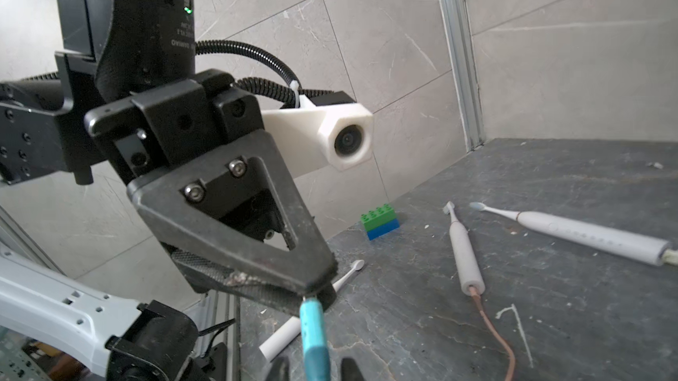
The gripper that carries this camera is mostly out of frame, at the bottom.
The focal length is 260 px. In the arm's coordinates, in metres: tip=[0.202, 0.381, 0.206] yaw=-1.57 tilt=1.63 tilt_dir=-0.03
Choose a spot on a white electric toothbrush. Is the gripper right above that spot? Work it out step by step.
White electric toothbrush: pixel (587, 236)
Spot straight below the gripper: below the image
Offset right in the image ≈ 0.262 m
Offset up in the image ≈ 0.201 m
Image right, in the arm's axes = (cos(yaw), sin(yaw)) = (cos(-1.57), sin(-1.57)) = (0.001, -1.000)
Image up, in the arm's axes = (-sin(yaw), cos(yaw)) = (1.000, 0.001)
Move = offset right × image right + offset up × image up = 0.262 × (0.001, -1.000) + 0.201 × (1.000, 0.001) = (0.201, -0.262) m
New position = tip + move = (0.202, 0.381) + (0.201, -0.262) = (0.403, 0.119) m
Distance to move = √(0.201² + (-0.262)²) = 0.330 m
Lined up (within 0.02 m)? 0.330 ≥ 0.02, so no
